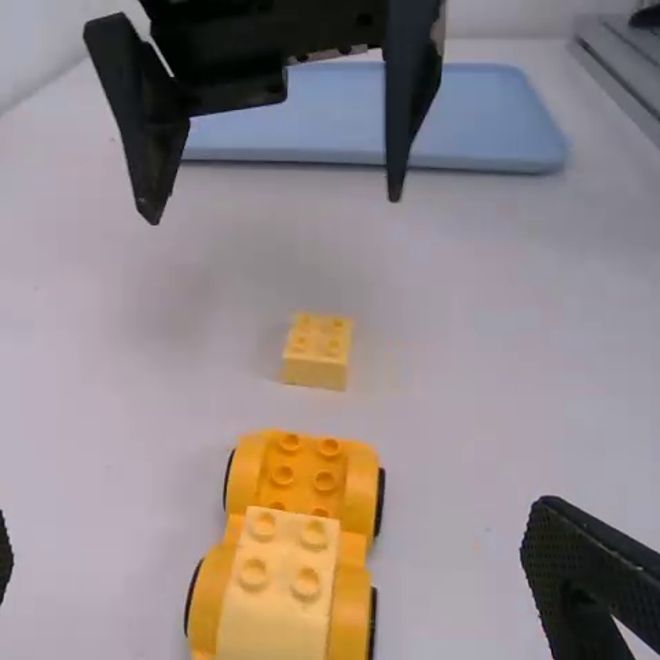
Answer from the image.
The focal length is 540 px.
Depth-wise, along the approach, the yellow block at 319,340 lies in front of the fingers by 0.17 metres.
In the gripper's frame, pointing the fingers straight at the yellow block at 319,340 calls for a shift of 0.03 metres right and 0.05 metres down.
